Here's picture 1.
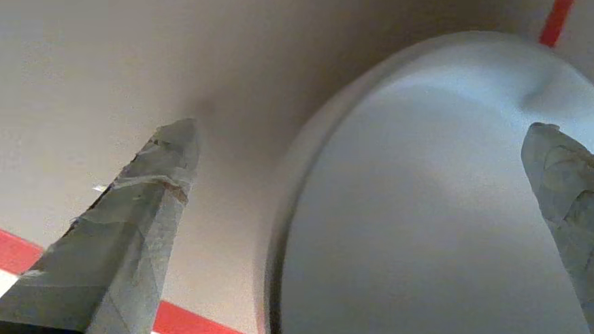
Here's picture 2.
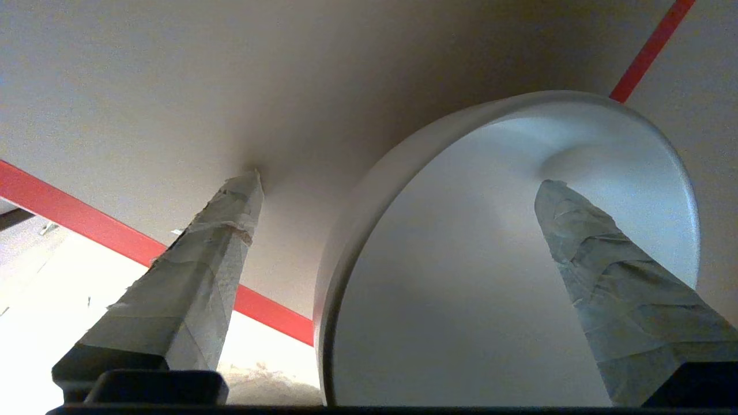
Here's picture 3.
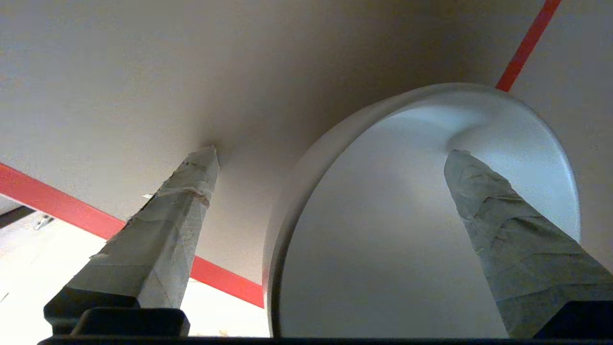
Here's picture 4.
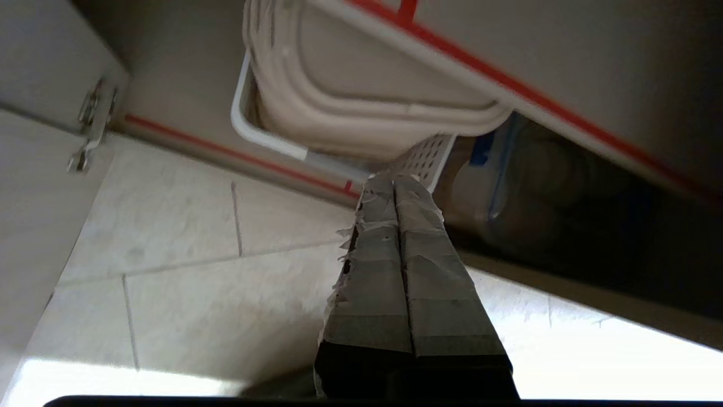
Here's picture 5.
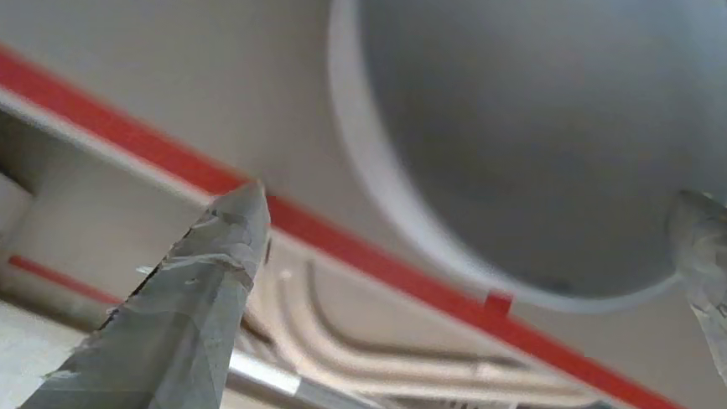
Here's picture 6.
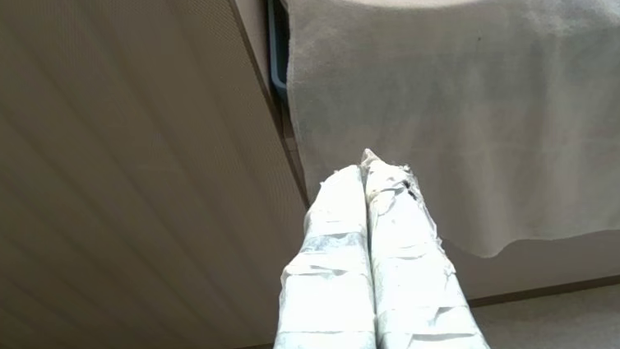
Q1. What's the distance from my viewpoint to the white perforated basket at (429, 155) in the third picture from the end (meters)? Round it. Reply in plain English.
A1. 0.50 m or so.

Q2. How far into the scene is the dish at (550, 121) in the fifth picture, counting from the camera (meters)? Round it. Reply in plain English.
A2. 0.15 m from the camera.

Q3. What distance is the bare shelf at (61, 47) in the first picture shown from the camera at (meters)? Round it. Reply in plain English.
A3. Close to 0.12 m.

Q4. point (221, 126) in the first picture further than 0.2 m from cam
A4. No.

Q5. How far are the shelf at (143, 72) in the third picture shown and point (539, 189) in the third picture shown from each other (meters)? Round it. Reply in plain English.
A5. About 0.15 m, straight-line.

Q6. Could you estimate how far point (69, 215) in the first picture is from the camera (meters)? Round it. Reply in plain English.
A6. Point (69, 215) in the first picture sits about 0.12 m away.

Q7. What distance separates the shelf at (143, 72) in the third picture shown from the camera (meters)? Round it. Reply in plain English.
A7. The camera is 0.11 m from the shelf at (143, 72) in the third picture shown.

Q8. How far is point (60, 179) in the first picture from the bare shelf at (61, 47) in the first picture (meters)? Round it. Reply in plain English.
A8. 0.03 m

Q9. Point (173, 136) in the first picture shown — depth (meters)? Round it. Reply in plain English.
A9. Its depth is about 0.12 m.

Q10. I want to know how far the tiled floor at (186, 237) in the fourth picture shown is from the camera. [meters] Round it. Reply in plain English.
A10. That's 0.62 m.

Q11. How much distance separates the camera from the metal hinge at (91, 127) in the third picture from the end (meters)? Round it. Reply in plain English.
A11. Roughly 0.41 m.

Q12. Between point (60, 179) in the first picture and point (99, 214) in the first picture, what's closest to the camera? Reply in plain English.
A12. It looks like point (99, 214) in the first picture is nearer.

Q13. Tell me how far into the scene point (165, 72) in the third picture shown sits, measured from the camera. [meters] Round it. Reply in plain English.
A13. Depth: 0.12 m.

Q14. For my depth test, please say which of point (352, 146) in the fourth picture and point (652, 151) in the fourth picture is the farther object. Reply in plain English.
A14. My answer is point (352, 146) in the fourth picture.

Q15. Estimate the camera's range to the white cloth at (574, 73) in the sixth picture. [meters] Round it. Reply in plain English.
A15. About 0.37 m from the camera.

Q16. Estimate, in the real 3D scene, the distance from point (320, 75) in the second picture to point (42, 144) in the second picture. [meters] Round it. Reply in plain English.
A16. It's about 0.08 m.

